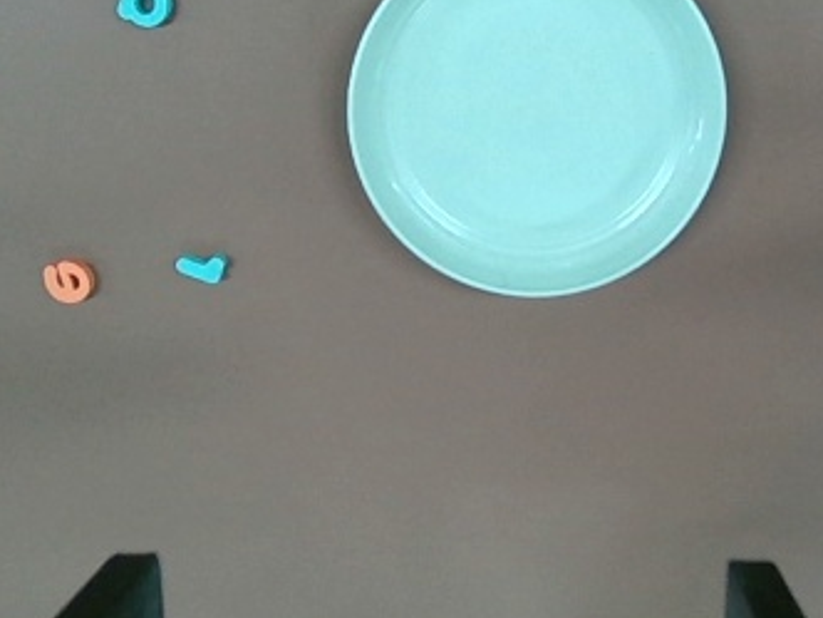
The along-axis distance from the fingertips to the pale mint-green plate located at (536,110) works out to 37.2 cm.
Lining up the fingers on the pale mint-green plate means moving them 2.5 cm right and 8.4 cm up.
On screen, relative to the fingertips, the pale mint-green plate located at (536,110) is higher.
